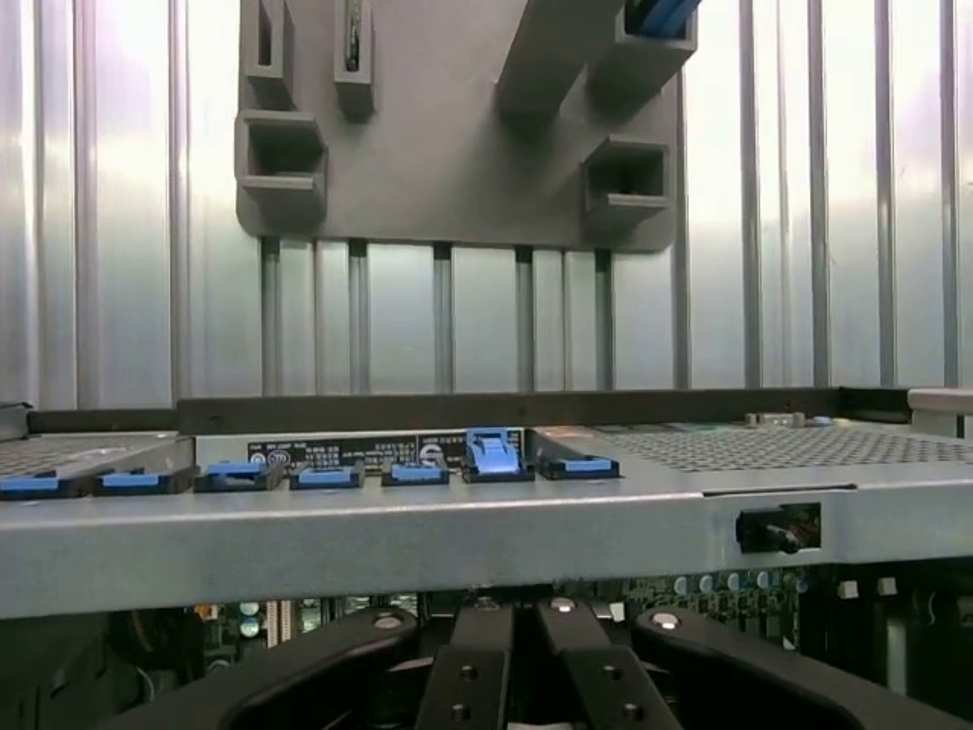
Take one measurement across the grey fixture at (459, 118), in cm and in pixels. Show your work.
Real size ≈ 20.8 cm
Edges: (238, 108), (676, 129)
Size in the image = √((676 - 238)² + (129 - 108)²) = 439 px
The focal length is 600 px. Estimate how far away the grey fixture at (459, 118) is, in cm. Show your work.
Distance = focal length × real size / size in the image = 600 × 20.8 / 439 = 28.4 cm
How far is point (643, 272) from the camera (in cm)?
30.1
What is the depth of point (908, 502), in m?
0.130
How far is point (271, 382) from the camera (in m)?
0.275
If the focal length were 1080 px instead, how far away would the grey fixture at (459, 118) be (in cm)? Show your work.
Distance = focal length × real size / size in the image = 1080 × 20.8 / 439 = 51.2 cm
